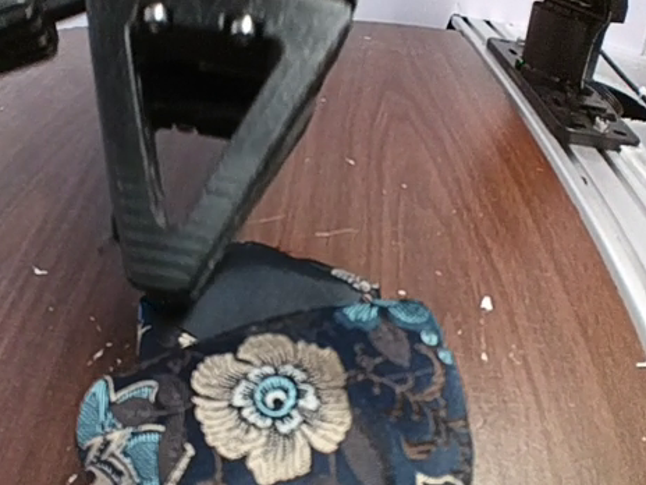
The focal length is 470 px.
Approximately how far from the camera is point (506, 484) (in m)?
0.117

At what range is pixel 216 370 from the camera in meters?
0.062

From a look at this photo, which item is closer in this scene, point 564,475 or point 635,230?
point 564,475

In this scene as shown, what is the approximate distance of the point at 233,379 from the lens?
0.200ft

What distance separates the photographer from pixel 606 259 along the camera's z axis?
0.633 ft

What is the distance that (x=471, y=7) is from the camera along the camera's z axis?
0.499 m

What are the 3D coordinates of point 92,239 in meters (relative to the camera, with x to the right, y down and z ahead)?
(-0.100, -0.002, 0.187)

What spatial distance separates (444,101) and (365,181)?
12.5 centimetres

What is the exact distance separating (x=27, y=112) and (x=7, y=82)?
0.316ft

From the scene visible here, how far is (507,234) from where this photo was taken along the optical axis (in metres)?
0.202

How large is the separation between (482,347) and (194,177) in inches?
6.05

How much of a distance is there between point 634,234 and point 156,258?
227mm

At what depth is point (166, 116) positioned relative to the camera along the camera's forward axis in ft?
0.441

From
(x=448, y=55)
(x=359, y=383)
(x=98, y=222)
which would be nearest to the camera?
(x=359, y=383)

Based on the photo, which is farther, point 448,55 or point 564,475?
point 448,55

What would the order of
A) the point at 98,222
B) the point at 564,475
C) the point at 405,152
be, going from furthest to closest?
the point at 405,152
the point at 98,222
the point at 564,475

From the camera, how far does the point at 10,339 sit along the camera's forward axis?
0.468 ft

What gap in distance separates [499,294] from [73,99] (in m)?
0.305

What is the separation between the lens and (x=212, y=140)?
0.824 feet

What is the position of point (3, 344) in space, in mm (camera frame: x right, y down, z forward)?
(-116, 37, 141)

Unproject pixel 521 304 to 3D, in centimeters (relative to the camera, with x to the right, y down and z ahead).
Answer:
(7.7, 2.4, 17.0)

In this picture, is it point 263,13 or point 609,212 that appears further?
point 609,212

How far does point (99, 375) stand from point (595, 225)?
0.752ft
